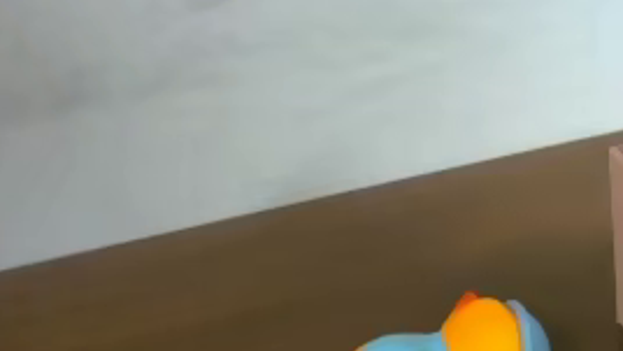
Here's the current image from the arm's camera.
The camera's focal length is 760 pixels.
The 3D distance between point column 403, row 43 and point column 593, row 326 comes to 286 millimetres.
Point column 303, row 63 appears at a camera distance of 599 millimetres.
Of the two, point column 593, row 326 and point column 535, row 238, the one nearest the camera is point column 593, row 326.
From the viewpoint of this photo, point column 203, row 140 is 619 millimetres away.
